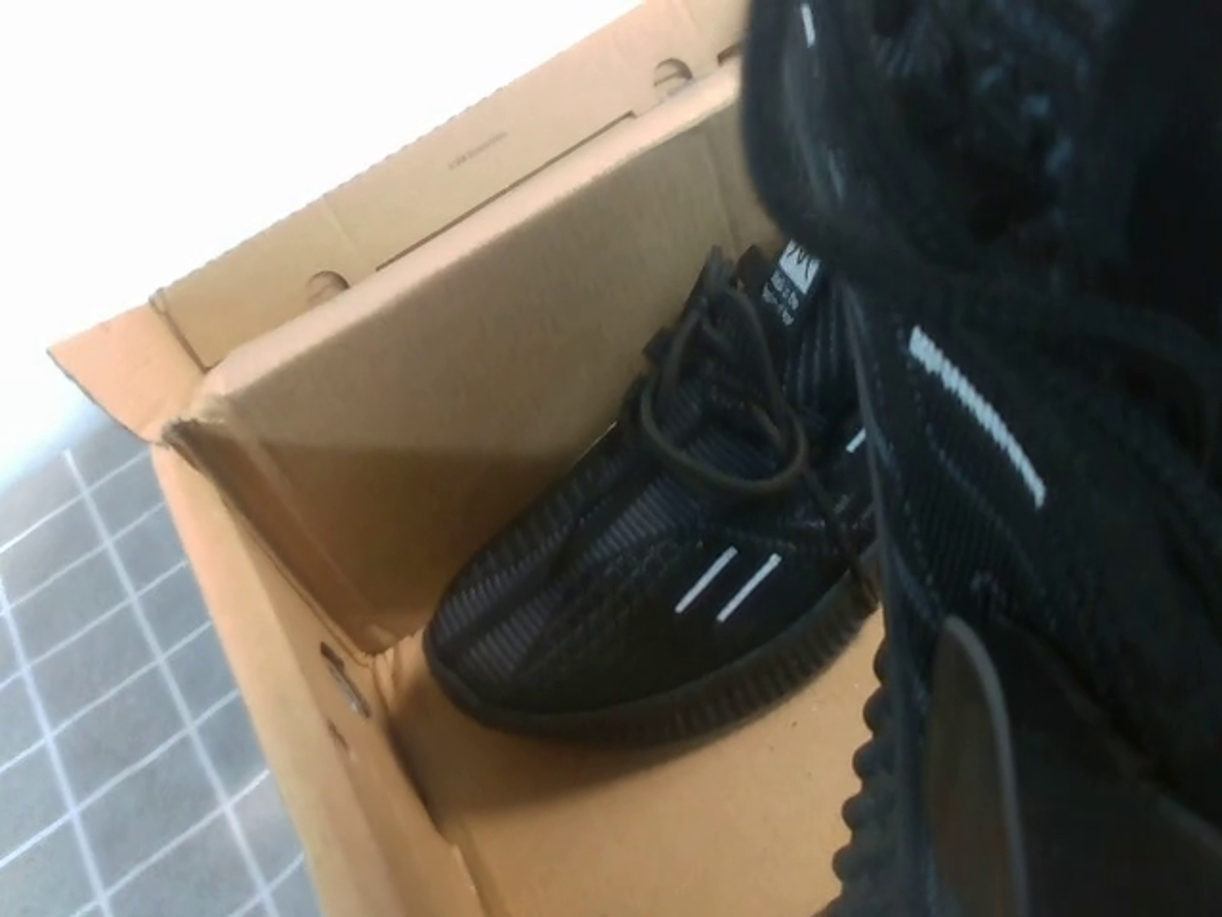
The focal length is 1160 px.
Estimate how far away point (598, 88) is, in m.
0.50
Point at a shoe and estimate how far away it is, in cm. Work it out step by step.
Position in the image: (684, 577)
Edge pixels: (592, 449), (842, 646)
Apparent size = √((842 − 592)² + (646 − 449)²) = 318 px
True size ≈ 9.3 cm
Distance from the camera = focal length × true size / apparent size = 1160 × 9.3 / 318 = 33.9 cm
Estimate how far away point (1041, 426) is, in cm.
9.4
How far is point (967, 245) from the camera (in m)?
0.09
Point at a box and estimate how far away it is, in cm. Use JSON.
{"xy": [363, 386], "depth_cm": 33.4}
